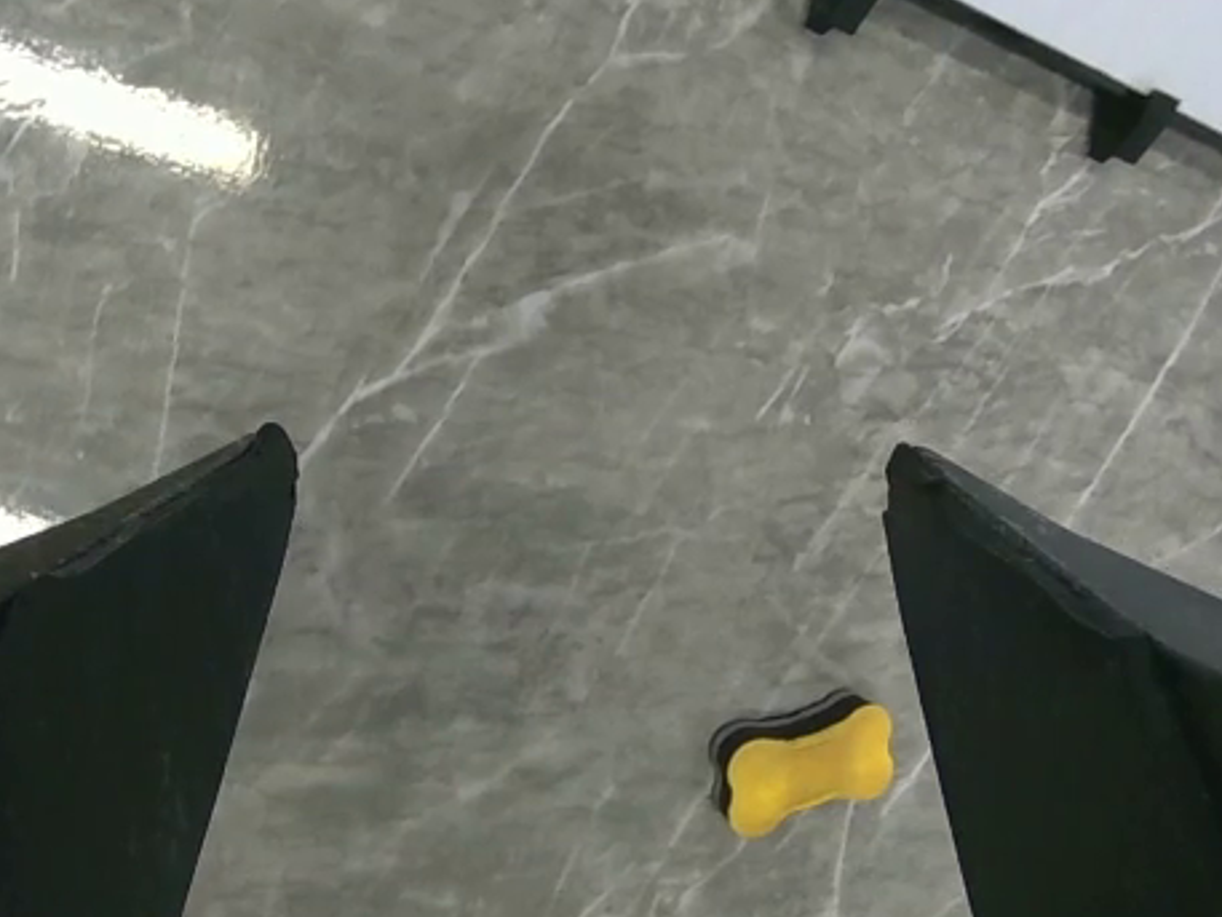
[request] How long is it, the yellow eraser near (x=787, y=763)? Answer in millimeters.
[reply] 73 mm
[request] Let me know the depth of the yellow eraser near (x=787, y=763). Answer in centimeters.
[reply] 39.6 cm
